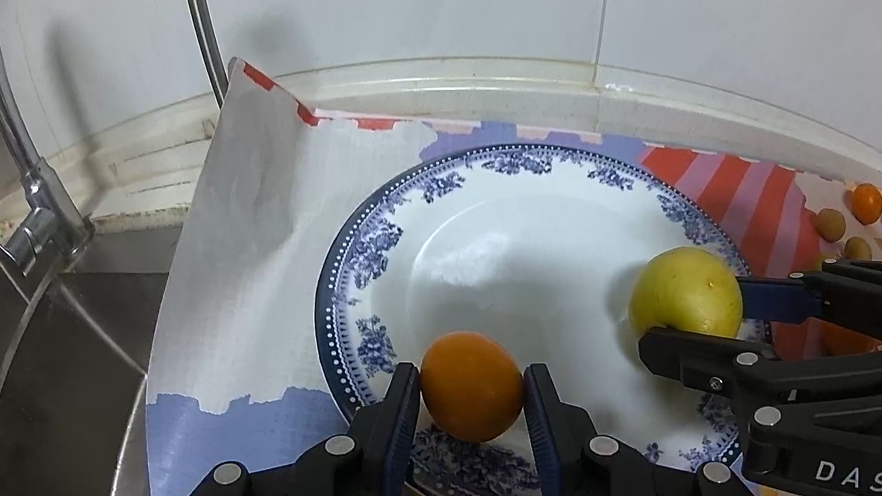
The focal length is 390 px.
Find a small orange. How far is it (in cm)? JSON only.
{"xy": [470, 381], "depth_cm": 10.9}
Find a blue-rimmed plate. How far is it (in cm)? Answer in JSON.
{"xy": [525, 245], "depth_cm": 19.3}
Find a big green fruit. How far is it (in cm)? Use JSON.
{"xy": [688, 290], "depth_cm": 12.2}
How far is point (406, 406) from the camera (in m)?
0.096
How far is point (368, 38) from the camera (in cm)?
22.1
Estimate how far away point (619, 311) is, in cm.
16.8
